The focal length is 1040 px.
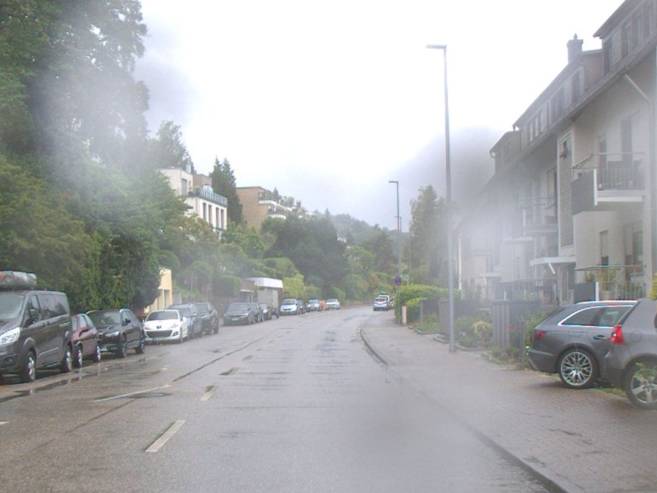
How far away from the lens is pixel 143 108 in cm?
7466

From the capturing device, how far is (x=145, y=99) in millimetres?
74816

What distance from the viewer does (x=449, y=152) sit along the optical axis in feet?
101

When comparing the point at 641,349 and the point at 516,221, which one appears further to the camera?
the point at 516,221

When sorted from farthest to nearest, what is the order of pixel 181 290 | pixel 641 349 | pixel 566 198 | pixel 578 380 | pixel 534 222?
1. pixel 181 290
2. pixel 534 222
3. pixel 566 198
4. pixel 578 380
5. pixel 641 349

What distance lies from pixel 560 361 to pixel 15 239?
69.4 feet

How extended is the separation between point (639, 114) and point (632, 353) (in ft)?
50.3

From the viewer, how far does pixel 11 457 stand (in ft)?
36.4

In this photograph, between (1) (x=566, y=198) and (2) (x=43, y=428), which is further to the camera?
(1) (x=566, y=198)

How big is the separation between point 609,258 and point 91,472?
2376cm

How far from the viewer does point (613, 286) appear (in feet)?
100

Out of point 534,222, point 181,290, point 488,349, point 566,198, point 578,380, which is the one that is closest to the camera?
point 578,380

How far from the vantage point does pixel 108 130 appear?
7200 centimetres

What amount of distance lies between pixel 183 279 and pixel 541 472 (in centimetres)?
7006

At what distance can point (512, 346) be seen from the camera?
27.1 meters

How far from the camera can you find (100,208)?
40.8 meters

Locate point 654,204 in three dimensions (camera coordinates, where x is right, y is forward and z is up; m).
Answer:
(8.18, 26.23, 0.99)

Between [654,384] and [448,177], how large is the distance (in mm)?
19130

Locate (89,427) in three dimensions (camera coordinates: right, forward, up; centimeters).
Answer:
(-322, 1385, -232)

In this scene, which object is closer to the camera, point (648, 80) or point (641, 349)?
point (641, 349)

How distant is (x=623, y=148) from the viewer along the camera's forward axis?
97.5ft

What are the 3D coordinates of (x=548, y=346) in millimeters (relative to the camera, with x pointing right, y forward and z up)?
(3683, 17332, -1602)

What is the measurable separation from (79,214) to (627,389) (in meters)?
27.8
